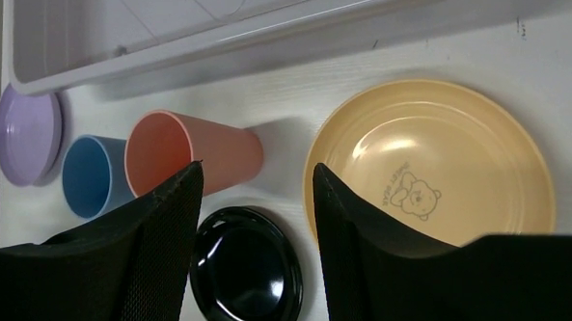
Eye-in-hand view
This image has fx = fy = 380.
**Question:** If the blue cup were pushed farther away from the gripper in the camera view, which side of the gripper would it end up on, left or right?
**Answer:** Left.

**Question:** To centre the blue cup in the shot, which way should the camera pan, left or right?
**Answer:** Left.

